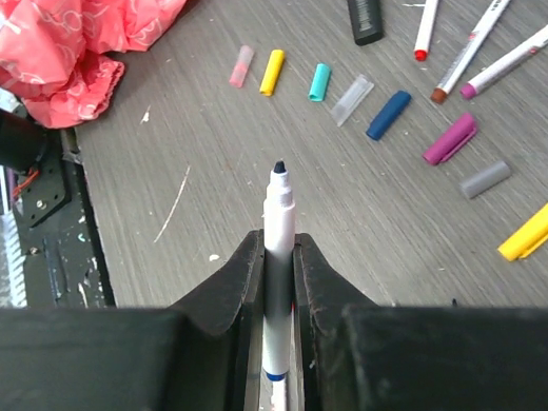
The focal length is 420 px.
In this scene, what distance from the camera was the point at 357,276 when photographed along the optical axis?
295 millimetres

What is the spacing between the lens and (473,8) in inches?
12.00

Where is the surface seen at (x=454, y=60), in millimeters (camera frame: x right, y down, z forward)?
(136, -109, 302)

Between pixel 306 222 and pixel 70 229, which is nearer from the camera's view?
pixel 306 222

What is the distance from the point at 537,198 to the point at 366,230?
11.2 cm

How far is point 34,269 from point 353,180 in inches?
14.59

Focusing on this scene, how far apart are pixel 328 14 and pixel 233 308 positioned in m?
0.353

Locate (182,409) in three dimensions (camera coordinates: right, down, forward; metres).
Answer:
(-0.009, 0.020, 0.041)

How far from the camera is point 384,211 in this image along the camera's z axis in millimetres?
298

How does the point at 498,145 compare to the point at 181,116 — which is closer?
the point at 498,145

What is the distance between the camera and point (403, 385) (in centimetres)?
3.1

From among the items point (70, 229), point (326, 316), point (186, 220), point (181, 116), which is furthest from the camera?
point (70, 229)

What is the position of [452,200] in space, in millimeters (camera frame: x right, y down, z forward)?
(122, -3, 278)

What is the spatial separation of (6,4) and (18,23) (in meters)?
0.046

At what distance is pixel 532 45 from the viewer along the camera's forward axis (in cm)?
27.0

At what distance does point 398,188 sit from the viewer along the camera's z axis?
0.298 m

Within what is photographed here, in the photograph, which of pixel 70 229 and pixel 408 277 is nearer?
pixel 408 277

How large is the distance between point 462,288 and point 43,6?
445mm

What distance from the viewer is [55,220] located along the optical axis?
1.555 feet

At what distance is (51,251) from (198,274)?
0.683ft

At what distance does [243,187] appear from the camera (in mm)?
364

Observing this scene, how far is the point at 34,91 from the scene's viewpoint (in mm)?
481

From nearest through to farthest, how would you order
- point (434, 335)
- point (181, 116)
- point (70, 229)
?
point (434, 335)
point (181, 116)
point (70, 229)
